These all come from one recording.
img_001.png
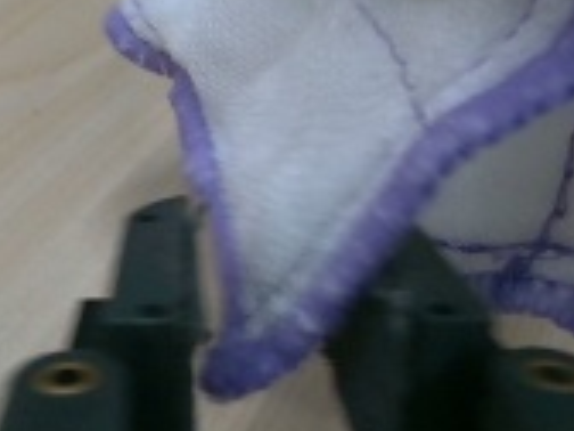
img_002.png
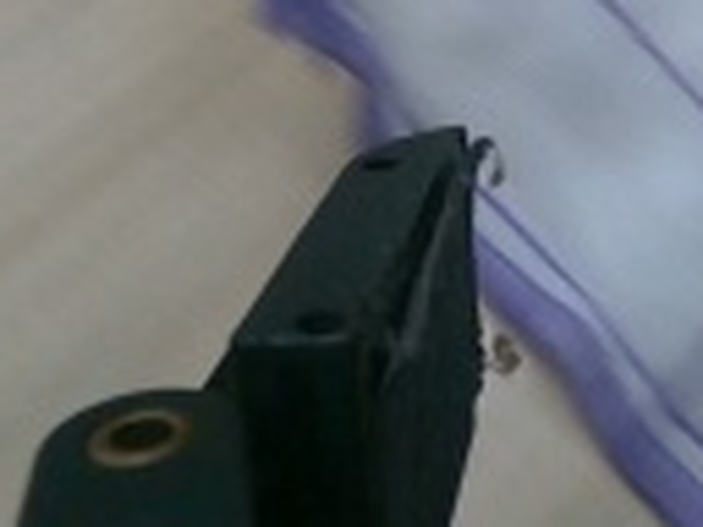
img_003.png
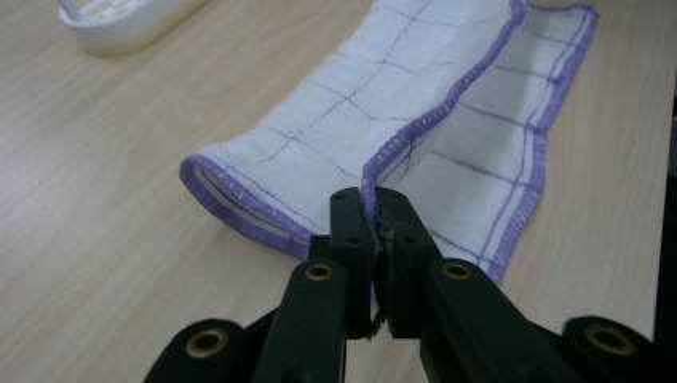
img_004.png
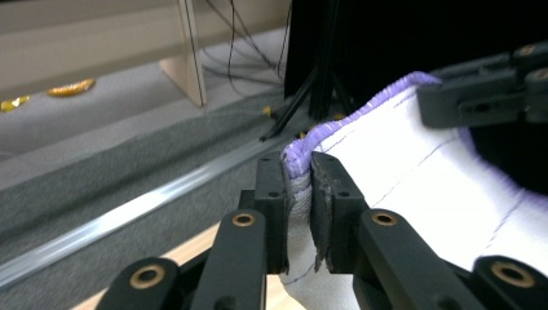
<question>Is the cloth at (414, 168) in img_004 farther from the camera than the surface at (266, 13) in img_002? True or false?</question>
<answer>False</answer>
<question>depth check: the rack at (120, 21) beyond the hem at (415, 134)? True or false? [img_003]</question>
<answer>True</answer>
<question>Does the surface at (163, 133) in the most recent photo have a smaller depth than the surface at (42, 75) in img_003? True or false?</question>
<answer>False</answer>
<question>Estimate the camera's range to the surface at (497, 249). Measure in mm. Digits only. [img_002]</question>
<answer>167</answer>
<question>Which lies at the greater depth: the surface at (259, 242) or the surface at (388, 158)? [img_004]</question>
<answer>surface at (388, 158)</answer>
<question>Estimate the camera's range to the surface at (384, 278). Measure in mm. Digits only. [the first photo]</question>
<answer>88</answer>
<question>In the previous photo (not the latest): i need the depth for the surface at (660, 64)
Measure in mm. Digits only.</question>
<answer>215</answer>
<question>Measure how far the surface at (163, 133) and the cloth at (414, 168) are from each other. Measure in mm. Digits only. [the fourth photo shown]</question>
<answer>1439</answer>
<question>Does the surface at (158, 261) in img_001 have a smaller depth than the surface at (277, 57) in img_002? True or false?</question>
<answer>True</answer>
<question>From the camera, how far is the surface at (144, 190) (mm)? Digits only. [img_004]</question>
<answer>1165</answer>
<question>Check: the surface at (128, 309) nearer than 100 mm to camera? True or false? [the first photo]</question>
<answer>True</answer>
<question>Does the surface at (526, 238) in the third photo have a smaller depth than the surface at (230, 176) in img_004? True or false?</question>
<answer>True</answer>
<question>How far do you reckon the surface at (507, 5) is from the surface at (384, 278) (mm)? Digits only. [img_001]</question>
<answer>34</answer>
